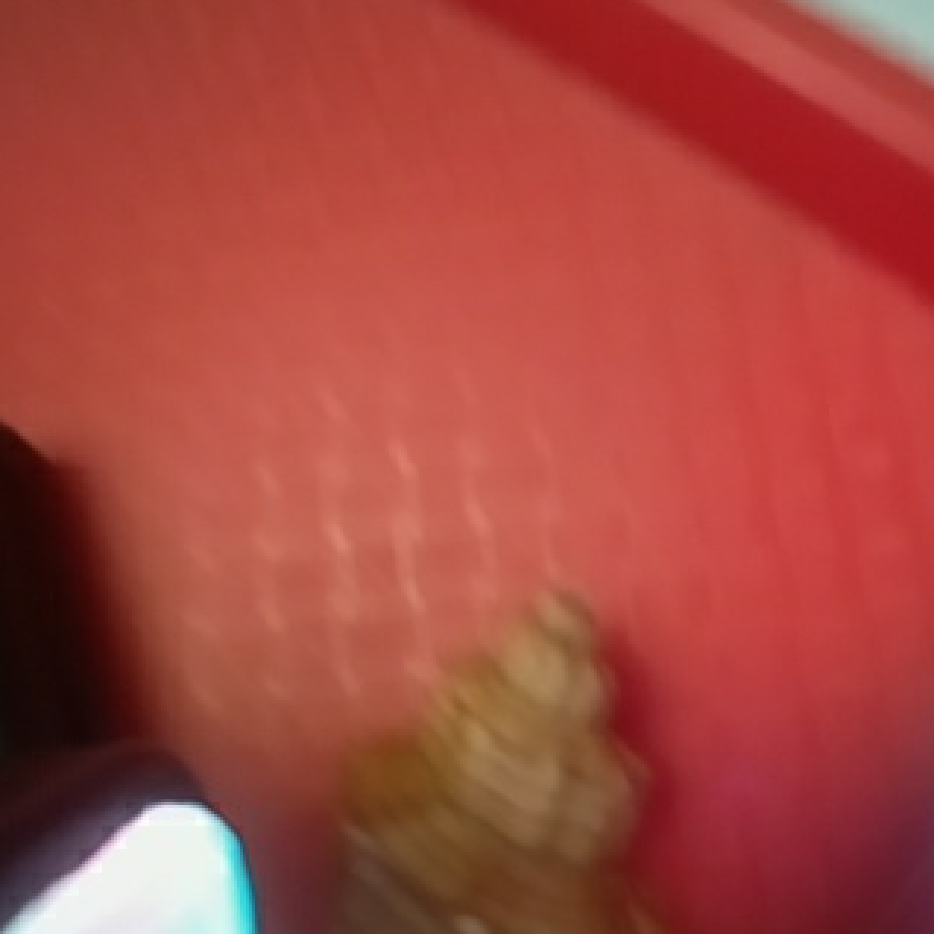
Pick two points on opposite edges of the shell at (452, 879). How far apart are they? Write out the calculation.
Real span ~ 3.0 cm
Edge pixels: (340, 893), (625, 859)
Span in pixels = sqrt((625 - 340)**2 + (893 - 859)**2) = 287 px
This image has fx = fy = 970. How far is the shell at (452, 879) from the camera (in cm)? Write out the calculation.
Depth = focal length * real span / span in pixels = 970 * 3.0 / 287 = 10.1 cm
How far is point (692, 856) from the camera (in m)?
0.105
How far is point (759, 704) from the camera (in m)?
0.109
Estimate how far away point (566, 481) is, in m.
0.116
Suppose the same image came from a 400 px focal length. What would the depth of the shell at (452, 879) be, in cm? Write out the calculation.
Depth = focal length * real span / span in pixels = 400 * 3.0 / 287 = 4.2 cm
